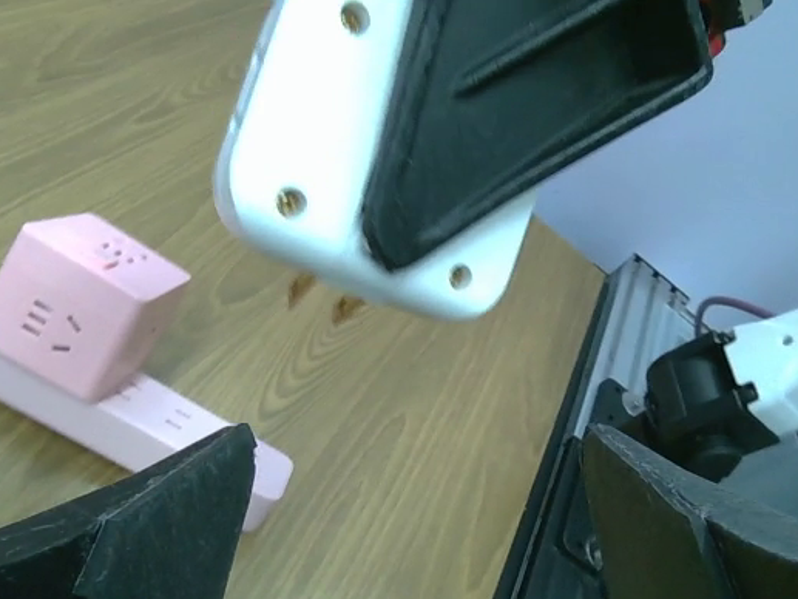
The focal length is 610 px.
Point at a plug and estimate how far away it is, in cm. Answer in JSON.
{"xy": [82, 303], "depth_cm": 25.9}
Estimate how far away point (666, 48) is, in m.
0.12
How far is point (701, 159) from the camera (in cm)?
63.7
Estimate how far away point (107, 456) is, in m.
0.29
